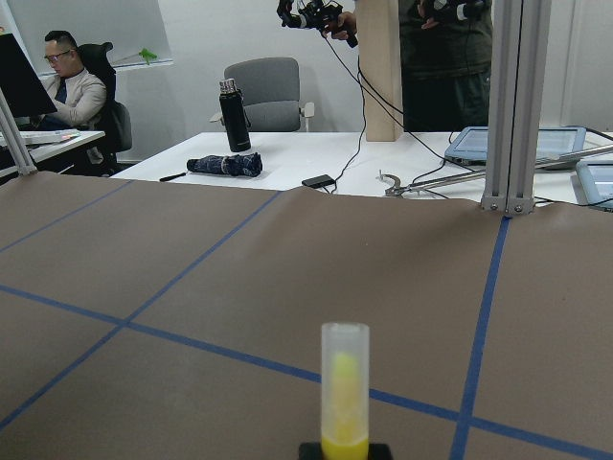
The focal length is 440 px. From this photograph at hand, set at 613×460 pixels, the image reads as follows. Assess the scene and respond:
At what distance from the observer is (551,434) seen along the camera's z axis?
13.38 inches

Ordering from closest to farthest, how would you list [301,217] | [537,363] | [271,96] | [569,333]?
[537,363]
[569,333]
[301,217]
[271,96]

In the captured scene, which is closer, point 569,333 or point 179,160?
point 569,333

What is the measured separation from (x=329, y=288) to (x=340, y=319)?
6.1 centimetres

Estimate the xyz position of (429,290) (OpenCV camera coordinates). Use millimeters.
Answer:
(144, 73, 517)

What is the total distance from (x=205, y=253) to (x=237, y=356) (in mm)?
243

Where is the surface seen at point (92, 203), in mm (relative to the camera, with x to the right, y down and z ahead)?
(-454, -53, 936)

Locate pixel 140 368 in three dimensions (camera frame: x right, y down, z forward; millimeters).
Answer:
(-178, 149, 472)

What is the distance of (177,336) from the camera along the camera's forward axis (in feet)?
1.671

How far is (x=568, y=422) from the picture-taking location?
1.137 feet

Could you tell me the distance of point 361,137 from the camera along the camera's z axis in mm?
1415

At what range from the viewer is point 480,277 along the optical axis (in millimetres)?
524

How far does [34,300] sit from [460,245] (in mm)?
597

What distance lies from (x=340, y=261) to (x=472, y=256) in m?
0.170

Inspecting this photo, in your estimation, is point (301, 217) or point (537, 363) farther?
point (301, 217)

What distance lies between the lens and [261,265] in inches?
24.32

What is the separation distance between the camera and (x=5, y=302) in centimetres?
63.2

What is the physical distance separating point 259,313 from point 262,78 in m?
2.397

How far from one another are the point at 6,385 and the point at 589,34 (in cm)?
248.0

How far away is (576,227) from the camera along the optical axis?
58.7 centimetres

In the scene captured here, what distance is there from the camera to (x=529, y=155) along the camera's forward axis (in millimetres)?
598

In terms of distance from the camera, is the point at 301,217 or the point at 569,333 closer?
the point at 569,333

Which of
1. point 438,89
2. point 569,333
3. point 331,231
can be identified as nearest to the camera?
point 569,333
